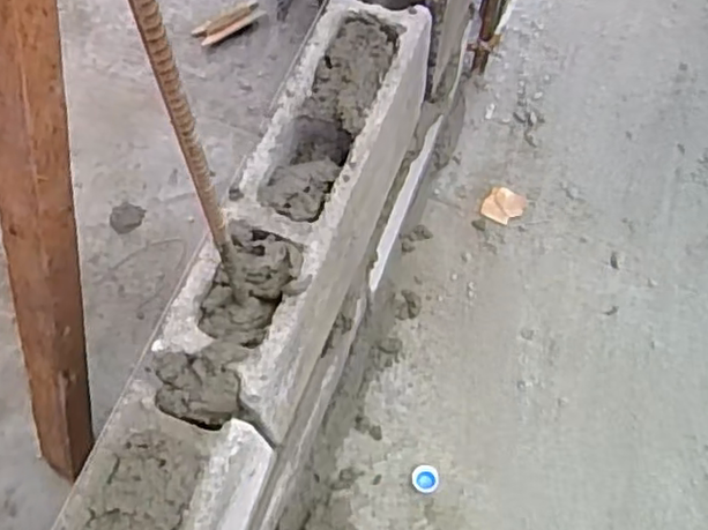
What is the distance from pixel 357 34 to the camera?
66.6 cm

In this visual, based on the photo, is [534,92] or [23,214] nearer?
[23,214]

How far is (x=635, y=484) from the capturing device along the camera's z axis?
3.168 feet

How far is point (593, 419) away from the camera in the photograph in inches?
39.10

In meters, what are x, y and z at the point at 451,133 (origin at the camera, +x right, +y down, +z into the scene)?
(0.146, -0.198, 1.120)

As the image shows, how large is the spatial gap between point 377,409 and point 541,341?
0.809 ft

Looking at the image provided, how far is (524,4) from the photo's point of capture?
124.0 centimetres

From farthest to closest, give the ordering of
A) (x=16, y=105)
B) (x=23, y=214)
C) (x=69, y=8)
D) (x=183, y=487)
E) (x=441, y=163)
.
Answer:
(x=69, y=8)
(x=441, y=163)
(x=23, y=214)
(x=16, y=105)
(x=183, y=487)

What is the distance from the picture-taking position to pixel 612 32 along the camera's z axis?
1.227 meters

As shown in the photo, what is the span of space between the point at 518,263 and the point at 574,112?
0.905 ft

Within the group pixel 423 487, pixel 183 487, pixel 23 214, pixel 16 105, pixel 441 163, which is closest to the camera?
pixel 183 487

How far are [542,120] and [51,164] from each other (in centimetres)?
77.4

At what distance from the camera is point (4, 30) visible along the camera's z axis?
548mm

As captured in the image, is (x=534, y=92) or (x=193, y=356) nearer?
(x=193, y=356)

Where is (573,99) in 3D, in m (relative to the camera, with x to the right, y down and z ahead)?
(0.348, -0.262, 1.181)

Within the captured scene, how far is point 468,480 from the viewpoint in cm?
97.2

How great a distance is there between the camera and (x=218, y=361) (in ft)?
1.799

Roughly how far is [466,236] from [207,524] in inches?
26.63

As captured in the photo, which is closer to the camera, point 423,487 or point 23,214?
point 23,214

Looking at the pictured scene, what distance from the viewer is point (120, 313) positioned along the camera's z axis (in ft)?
3.479

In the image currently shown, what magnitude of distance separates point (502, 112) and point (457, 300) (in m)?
0.322

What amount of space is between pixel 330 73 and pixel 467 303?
0.503 metres

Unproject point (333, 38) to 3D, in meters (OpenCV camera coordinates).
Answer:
(-0.019, -0.204, 0.666)
